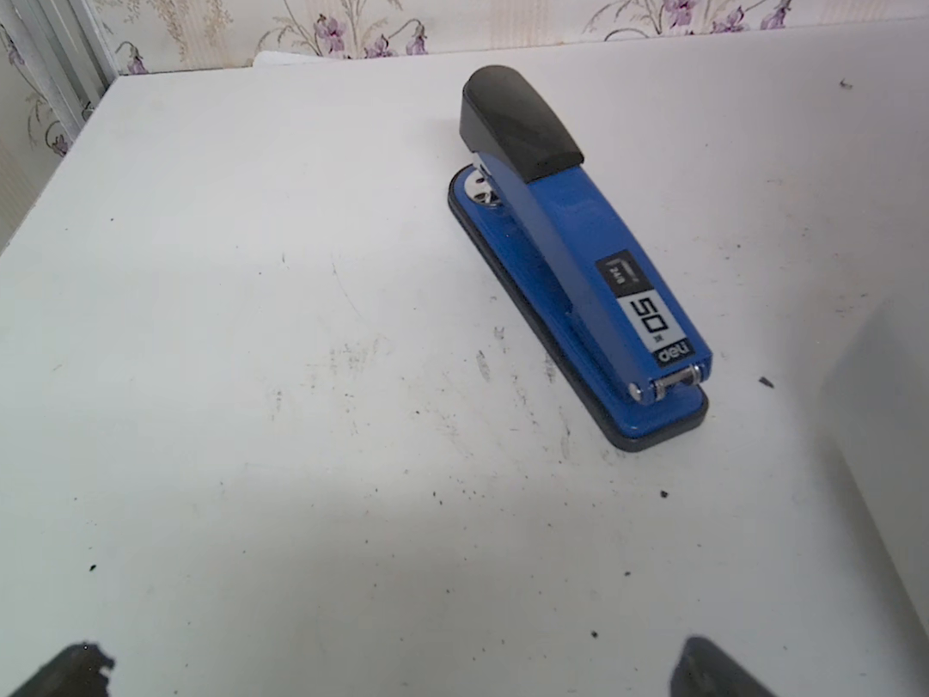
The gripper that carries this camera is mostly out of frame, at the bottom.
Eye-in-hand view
Only counting the approach direction, the blue stapler @ (557, 245) is forward of the fingertip plane by 13.1 centimeters.
The side offset from the fingertips to the blue stapler @ (557, 245) works out to 5.8 centimeters right.
In the gripper frame, the vertical correction needed to align with the blue stapler @ (557, 245) is 2.5 centimeters up.
